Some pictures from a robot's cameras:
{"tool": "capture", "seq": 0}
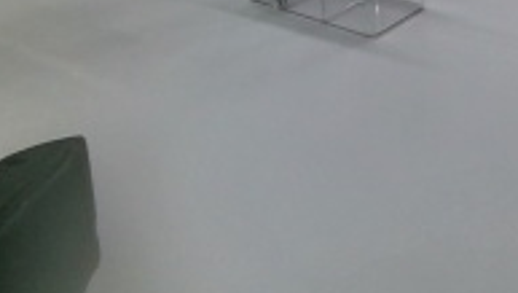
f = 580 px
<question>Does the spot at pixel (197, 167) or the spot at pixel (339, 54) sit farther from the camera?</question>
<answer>the spot at pixel (339, 54)</answer>
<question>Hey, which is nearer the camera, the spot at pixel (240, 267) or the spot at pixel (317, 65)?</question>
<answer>the spot at pixel (240, 267)</answer>
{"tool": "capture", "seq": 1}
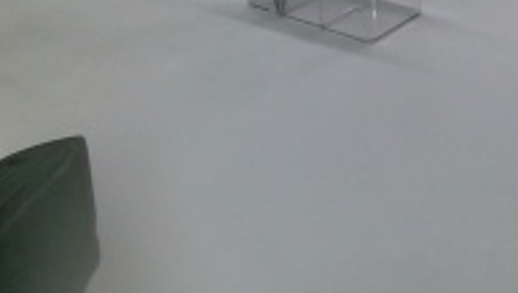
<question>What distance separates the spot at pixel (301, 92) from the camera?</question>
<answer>12.9 in</answer>
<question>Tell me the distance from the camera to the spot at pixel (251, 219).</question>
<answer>10.0 in</answer>
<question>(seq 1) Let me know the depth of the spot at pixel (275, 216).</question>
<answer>9.9 in</answer>
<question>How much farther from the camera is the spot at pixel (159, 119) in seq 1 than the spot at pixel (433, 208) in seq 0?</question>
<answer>3.8 in</answer>
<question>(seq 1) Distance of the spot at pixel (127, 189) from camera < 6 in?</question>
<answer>no</answer>
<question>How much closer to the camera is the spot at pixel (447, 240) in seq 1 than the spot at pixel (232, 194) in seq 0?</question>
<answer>1.7 in</answer>
